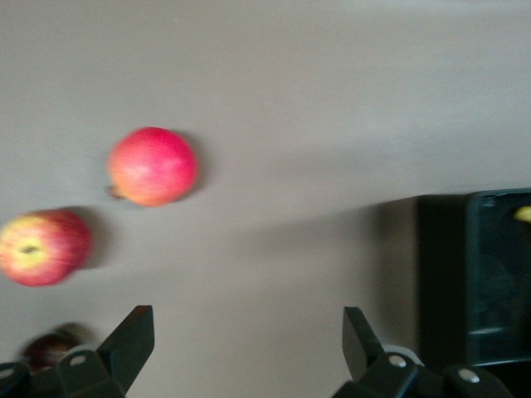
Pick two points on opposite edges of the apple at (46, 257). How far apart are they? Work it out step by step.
Real size ≈ 6.8 cm
Opposite edges: (46, 211), (46, 285)
Size in pixels = 285 − 211 = 74 px
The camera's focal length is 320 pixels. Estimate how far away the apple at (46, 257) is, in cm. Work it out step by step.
Distance = focal length × real size ÷ size in pixels = 320 × 6.8 ÷ 74 = 29.4 cm
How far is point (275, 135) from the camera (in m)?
0.358
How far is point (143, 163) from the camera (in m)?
0.280
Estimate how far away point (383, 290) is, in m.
0.386
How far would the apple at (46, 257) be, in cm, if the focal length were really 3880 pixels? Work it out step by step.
Distance = focal length × real size ÷ size in pixels = 3880 × 6.8 ÷ 74 = 356.5 cm
